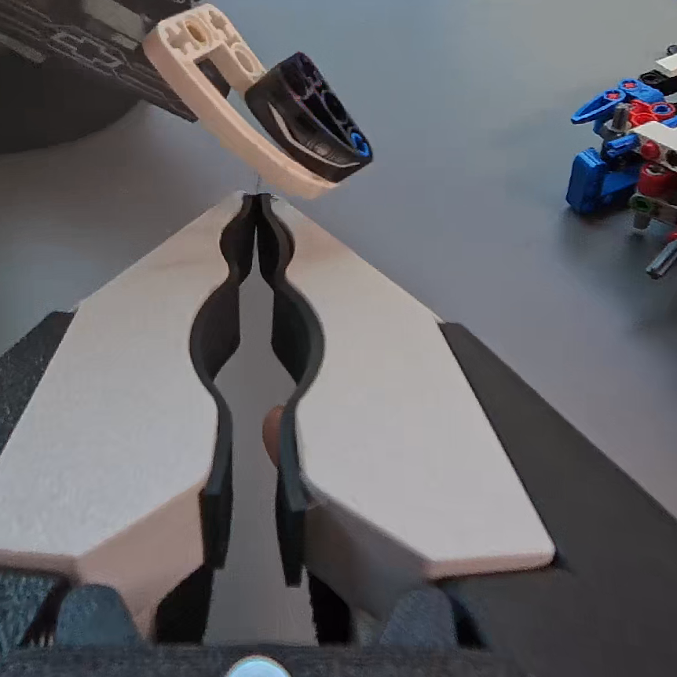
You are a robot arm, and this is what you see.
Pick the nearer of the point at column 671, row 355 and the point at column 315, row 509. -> The point at column 315, row 509
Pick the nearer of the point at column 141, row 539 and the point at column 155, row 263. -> The point at column 141, row 539
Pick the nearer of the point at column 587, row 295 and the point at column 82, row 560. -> The point at column 82, row 560
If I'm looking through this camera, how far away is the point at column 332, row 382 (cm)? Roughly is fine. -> Approximately 9 cm
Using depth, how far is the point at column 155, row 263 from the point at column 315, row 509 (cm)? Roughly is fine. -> Approximately 5 cm
